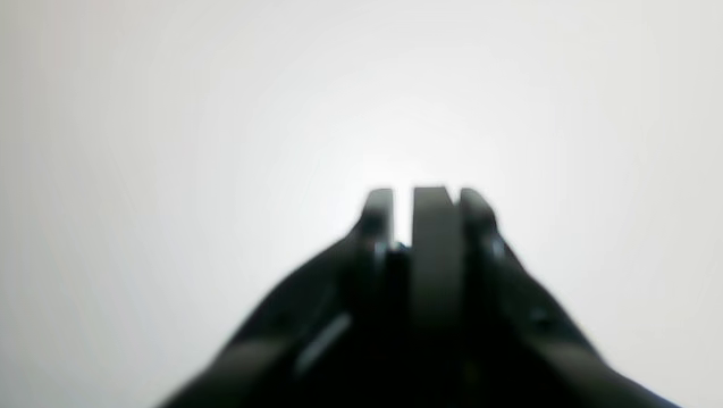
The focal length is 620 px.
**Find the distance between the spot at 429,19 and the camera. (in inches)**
10.7 inches

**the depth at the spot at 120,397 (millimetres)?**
182 millimetres

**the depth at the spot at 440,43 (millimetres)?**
267 millimetres

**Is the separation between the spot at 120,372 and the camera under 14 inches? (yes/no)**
Yes

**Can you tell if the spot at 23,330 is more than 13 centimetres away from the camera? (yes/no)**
Yes

